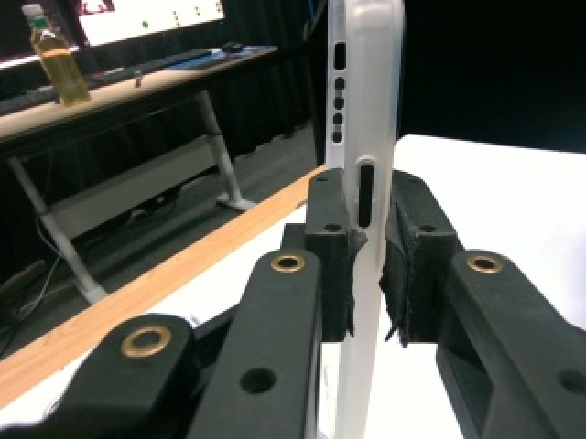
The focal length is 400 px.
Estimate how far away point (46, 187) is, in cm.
159.6
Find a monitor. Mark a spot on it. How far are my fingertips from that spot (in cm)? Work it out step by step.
Where the fingertips would meet: pixel (372, 226), depth ≈ 11.2 cm
Monitor: pixel (118, 21), depth ≈ 144.2 cm
Ahead = object depth − fingertip depth = 144.2 − 11.2 = 133.0 cm
Right of the fingertips ≈ -81.0 cm
Down from the fingertips ≈ -73.1 cm
Straight-line distance = √(ahead² + right² + down²) = √(133.0² + (-81.0)² + (-73.1)²) = 172.0 cm
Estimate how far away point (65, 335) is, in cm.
42.6
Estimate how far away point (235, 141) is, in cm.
245.5
